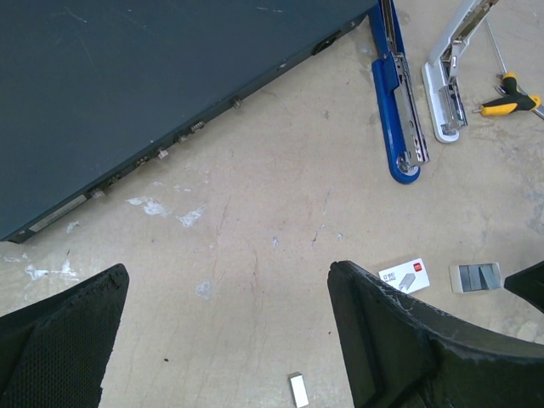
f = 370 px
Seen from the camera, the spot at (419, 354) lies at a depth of 0.08 m.
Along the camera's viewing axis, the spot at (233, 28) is 0.36 m out.
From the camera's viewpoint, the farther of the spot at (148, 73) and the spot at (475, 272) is the spot at (475, 272).
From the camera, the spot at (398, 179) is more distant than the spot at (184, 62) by 0.08 m.
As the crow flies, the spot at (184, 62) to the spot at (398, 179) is 0.26 m.
